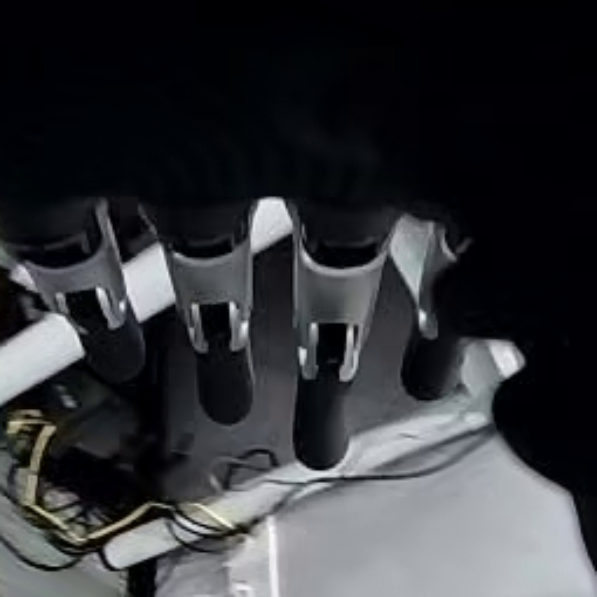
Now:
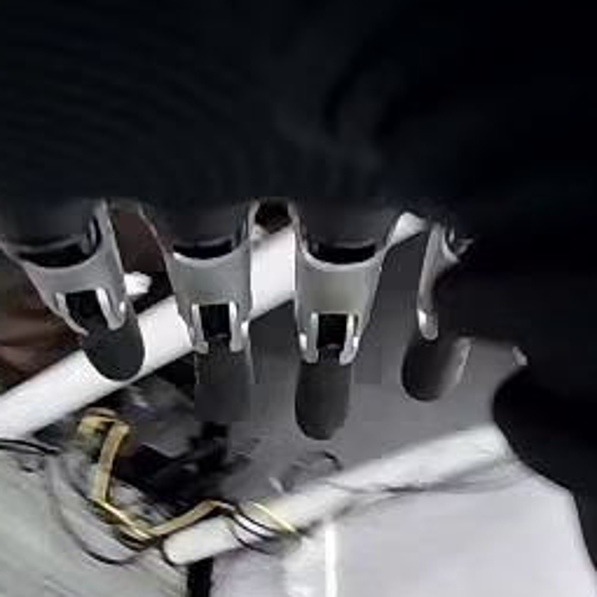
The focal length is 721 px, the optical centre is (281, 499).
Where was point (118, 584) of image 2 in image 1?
[55, 590]
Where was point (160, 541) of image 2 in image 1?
[98, 546]
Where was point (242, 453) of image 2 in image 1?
[179, 450]
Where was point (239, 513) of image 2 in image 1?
[179, 513]
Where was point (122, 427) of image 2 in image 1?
[50, 428]
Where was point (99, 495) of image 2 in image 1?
[29, 499]
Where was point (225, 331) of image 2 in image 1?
on the gripper
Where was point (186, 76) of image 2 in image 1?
on the gripper
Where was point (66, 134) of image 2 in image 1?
on the gripper
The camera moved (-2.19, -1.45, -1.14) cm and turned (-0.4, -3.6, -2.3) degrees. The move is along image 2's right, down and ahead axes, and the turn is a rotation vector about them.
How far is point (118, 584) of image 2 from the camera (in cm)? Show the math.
Same point in image 1: (55, 590)
Lens distortion: small
With the camera's turn undone = (55, 590) rotated by (0.4, 3.6, 2.3) degrees = (101, 575)
Disparity in x = 101 - 118 = -17 px
Pixels from centre = 101 - 281 = -180 px
Depth = (focal length * move right - pixels from centre * move ahead) / disparity = (721 * (-2.19) - (-180) * (-1.14)) / (-17) = (-1578.99 - 205.2) / (-17) = -1784.19 / (-17) = 105.0 cm
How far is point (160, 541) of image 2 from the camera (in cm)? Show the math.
Same point in image 1: (98, 546)
Lens distortion: small
With the camera's turn undone = (98, 546) rotated by (0.4, 3.6, 2.3) degrees = (144, 534)
Disparity in x = 144 - 160 = -16 px
Pixels from centre = 144 - 281 = -137 px
Depth = (focal length * move right - pixels from centre * move ahead) / disparity = (721 * (-2.19) - (-137) * (-1.14)) / (-16) = (-1578.99 - 156.18) / (-16) = -1735.17 / (-16) = 108.4 cm
